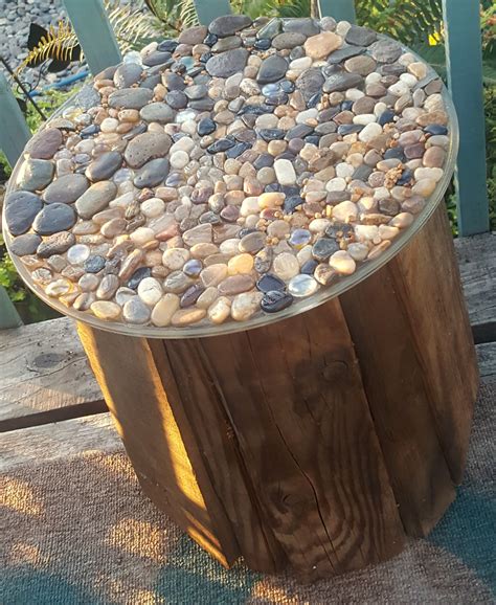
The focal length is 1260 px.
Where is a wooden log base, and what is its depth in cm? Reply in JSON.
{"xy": [308, 419], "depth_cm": 133.1}
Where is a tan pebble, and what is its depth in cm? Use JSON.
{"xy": [235, 285], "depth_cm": 122.0}
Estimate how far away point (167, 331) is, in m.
1.22
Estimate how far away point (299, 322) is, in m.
1.25
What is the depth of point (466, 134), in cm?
166.1
